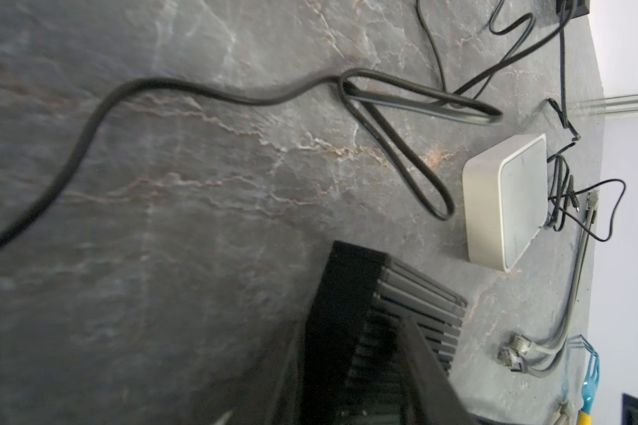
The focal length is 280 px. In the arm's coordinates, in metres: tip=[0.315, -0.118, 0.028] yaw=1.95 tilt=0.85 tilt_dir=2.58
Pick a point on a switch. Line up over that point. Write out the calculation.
Switch: at (411, 298)
Spot straight below the gripper: (341, 339)
Gap right in the image ≈ 0.021 m
Gap up in the image ≈ 0.011 m
Image right, in the arm's axes = (cos(yaw), sin(yaw)) = (cos(1.95), sin(1.95)) = (-0.370, 0.929)
Image up, in the arm's axes = (-sin(yaw), cos(yaw)) = (-0.929, -0.370)
Move = gap right × image right + gap up × image up = 0.021 × (-0.370, 0.929) + 0.011 × (-0.929, -0.370) = (-0.018, 0.015) m
New position = tip + move = (0.315, -0.118) + (-0.018, 0.015) = (0.297, -0.103) m
Length of the move = √((-0.018)² + 0.015²) = 0.023 m
Lined up to begin with (within 0.02 m)? 0.023 ≥ 0.02, so no
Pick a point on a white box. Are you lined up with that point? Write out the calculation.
White box: at (502, 203)
Spot straight below the gripper: (341, 339)
Gap right in the image ≈ 0.122 m
Gap up in the image ≈ 0.034 m
Image right, in the arm's axes = (cos(yaw), sin(yaw)) = (cos(1.95), sin(1.95)) = (-0.370, 0.929)
Image up, in the arm's axes = (-sin(yaw), cos(yaw)) = (-0.929, -0.370)
Move = gap right × image right + gap up × image up = 0.122 × (-0.370, 0.929) + 0.034 × (-0.929, -0.370) = (-0.077, 0.101) m
New position = tip + move = (0.315, -0.118) + (-0.077, 0.101) = (0.238, -0.017) m
Length of the move = √((-0.077)² + 0.101²) = 0.127 m
Lined up (within 0.02 m)? 0.127 ≥ 0.02, so no
